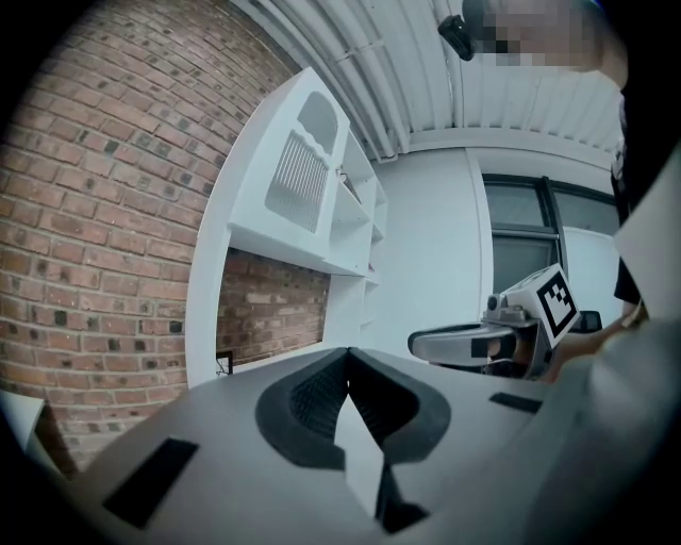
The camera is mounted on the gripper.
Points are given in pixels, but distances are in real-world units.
The distance from the point at (416, 278) to the point at (303, 214) is 111 centimeters.
The estimated distance from the point at (359, 402) to the point at (386, 237) is 143 centimeters.
The 3D distance between the point at (233, 331) and the point at (228, 369) comes to 15 centimeters.
In this image, the depth of the point at (233, 331) is roughly 53 centimeters.
Seen from the camera, the point at (386, 237) lies at a depth of 141 centimeters.
The point at (359, 402) has a depth from the camera of 9 centimeters.
The estimated depth of the point at (228, 369) from the camera is 42 centimeters.
